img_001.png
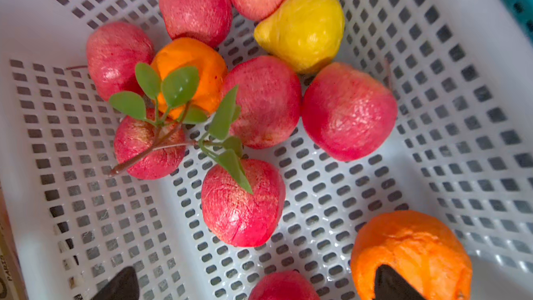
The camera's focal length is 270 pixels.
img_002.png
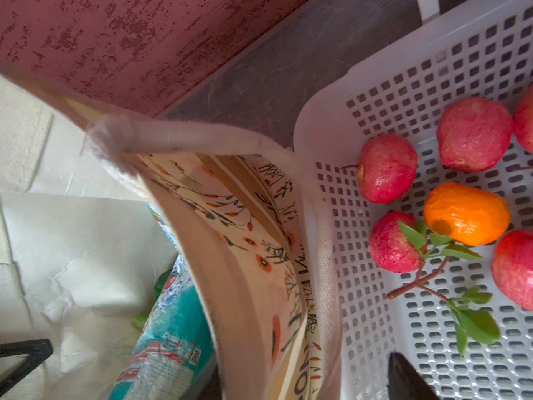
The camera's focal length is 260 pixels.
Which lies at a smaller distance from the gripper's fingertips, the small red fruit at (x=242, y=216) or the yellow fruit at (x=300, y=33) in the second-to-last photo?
small red fruit
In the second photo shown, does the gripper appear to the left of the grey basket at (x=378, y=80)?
yes
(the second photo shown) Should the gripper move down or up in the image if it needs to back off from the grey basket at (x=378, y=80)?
down
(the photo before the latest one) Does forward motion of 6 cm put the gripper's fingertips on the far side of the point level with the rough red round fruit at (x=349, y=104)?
no
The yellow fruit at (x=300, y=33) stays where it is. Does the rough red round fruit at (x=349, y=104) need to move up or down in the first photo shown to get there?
up
